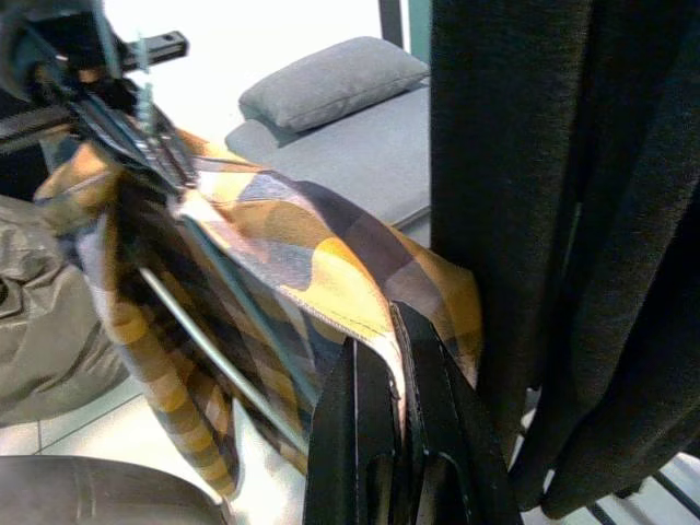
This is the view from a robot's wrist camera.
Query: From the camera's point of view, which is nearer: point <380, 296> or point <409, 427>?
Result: Point <409, 427>
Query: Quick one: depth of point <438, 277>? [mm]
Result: 142 mm
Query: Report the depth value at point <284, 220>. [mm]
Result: 126 mm
